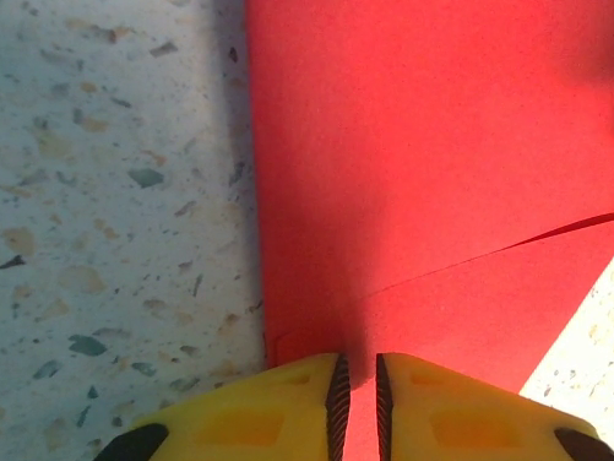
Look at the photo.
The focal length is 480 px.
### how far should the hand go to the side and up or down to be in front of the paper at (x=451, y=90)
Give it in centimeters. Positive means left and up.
-1.6, 5.1

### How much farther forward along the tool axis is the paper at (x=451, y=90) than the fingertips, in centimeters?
1.9

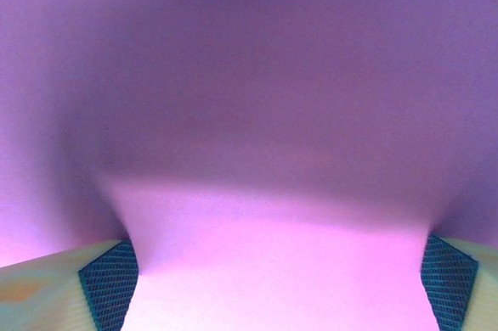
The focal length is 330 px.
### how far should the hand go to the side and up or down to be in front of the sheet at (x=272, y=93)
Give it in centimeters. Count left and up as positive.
0.2, 4.7

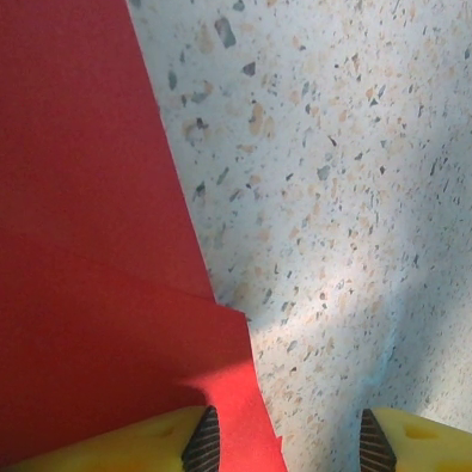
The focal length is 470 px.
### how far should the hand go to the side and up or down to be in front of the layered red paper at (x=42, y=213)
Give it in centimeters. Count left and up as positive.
3.2, 5.1

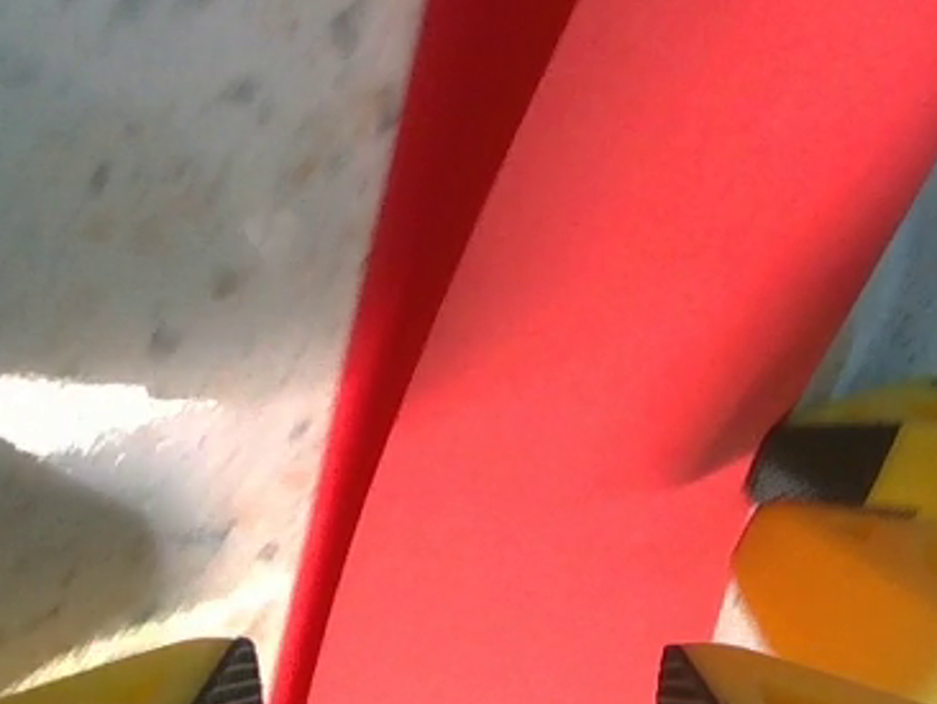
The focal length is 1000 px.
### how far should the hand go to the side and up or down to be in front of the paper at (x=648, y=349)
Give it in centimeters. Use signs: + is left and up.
-2.5, 1.0

